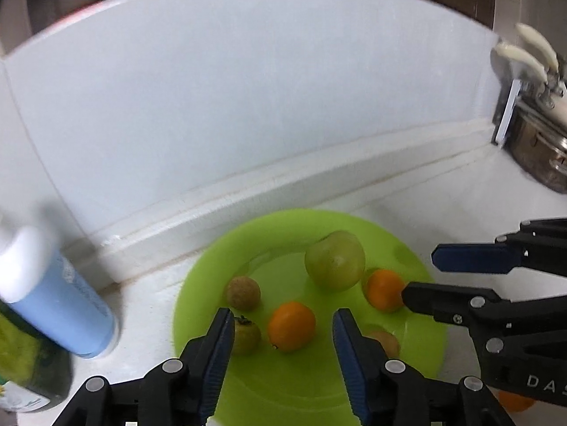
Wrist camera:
Is the small orange fruit @ (292, 324) small enough across to fit a 0.02 metres opening?
nope

how far away is the green plate from the camera in this shot
0.167 metres

please estimate depth for the small orange fruit @ (292, 324)
0.184 metres

